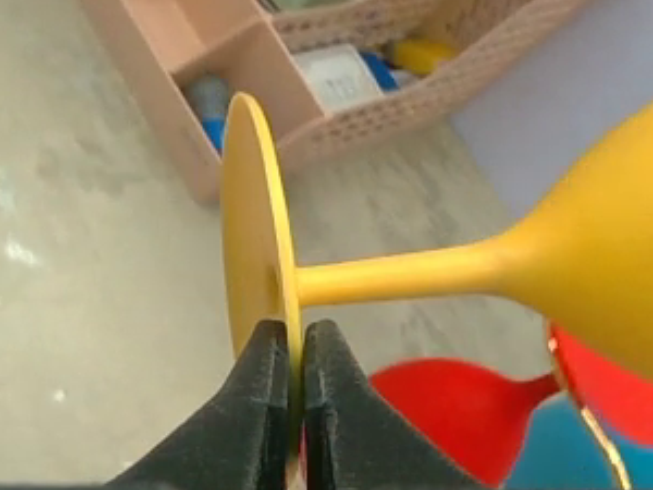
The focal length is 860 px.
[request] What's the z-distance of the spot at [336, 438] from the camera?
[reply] 93 millimeters
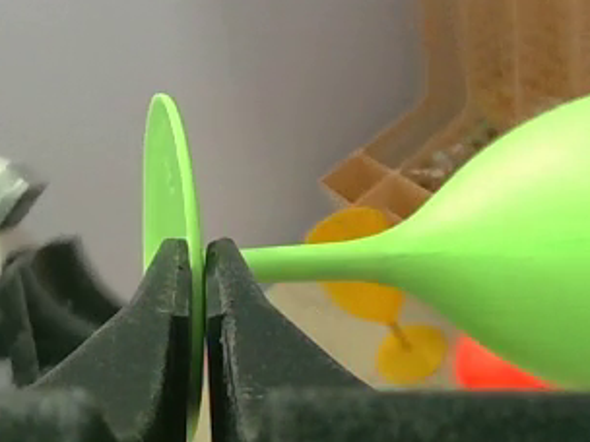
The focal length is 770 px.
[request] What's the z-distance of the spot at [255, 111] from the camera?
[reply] 943 millimeters
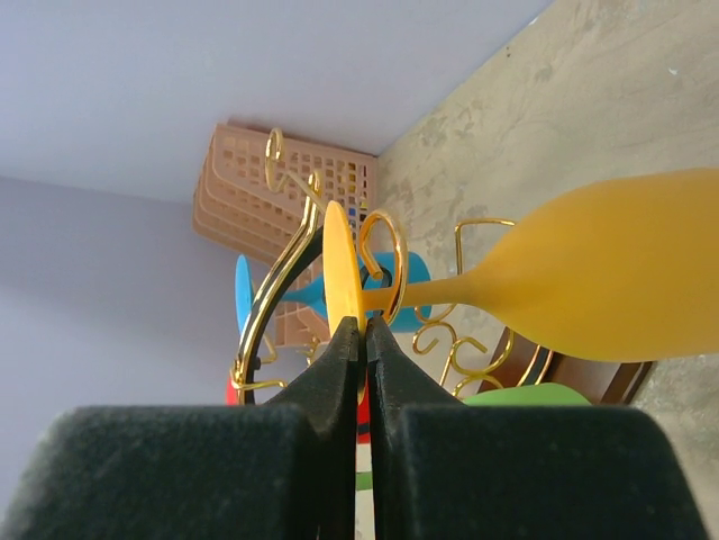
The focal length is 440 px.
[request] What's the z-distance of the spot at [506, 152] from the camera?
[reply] 488 millimeters
